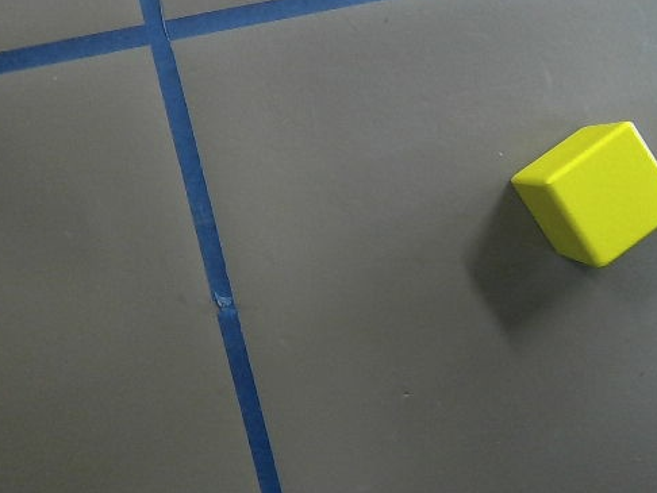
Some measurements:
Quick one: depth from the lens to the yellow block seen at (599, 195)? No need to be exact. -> 28 centimeters
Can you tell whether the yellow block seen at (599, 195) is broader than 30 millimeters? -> Yep
